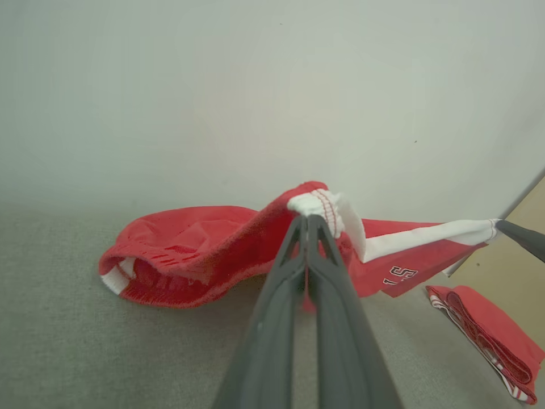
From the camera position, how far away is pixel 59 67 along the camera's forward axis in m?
0.33

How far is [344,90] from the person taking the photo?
0.48 m

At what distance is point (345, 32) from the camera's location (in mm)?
419

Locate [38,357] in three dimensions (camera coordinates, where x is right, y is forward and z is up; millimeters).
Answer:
(-130, 156, -85)

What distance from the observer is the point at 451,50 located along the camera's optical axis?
1.639ft

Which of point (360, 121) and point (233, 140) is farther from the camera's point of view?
point (360, 121)

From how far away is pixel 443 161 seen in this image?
692 mm

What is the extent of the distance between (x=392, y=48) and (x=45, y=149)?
0.54 meters

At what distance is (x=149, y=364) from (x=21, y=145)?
1.098 feet

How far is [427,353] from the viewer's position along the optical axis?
1.029 feet

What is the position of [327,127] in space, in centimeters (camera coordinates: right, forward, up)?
(10.4, 50.9, 14.5)

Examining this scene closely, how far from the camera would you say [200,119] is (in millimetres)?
417

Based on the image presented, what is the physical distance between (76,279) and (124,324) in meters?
0.05

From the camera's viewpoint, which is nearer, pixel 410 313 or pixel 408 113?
pixel 410 313

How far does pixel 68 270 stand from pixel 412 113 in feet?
2.04

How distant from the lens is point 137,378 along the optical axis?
0.17m

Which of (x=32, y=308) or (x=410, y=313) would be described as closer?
(x=32, y=308)
